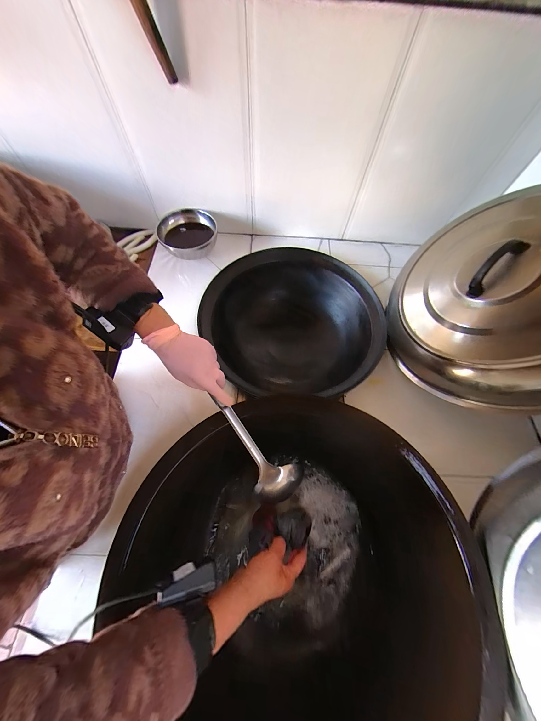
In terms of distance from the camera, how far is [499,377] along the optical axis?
0.421m

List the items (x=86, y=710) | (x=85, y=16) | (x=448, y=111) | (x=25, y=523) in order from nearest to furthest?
(x=25, y=523) → (x=86, y=710) → (x=85, y=16) → (x=448, y=111)

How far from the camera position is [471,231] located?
18.83 inches

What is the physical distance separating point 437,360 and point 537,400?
0.151 metres

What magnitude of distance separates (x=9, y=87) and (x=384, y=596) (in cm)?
131.7

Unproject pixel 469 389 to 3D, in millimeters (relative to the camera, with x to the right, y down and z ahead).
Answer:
(377, 55, 455)

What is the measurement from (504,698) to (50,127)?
1.297m

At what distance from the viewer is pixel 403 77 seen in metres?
0.480

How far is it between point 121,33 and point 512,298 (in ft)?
2.712

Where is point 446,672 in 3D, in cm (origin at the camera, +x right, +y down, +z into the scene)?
(27.8, 49.5, 38.0)

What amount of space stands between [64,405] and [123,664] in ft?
0.870

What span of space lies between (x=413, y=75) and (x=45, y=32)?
0.695 metres

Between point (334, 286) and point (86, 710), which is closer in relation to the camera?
point (86, 710)

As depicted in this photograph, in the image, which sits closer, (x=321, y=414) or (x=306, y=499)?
(x=321, y=414)

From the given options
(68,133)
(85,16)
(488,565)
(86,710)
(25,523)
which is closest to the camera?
(25,523)

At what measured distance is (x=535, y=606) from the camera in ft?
0.997

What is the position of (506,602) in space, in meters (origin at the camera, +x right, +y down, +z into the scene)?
(0.318, 0.326, 0.324)

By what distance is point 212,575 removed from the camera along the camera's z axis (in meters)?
0.323

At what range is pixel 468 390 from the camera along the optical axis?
0.459 m

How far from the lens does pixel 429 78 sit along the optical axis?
52.3 centimetres

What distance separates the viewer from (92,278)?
0.328m

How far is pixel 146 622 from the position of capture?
0.276 m

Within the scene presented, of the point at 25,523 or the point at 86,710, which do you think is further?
the point at 86,710
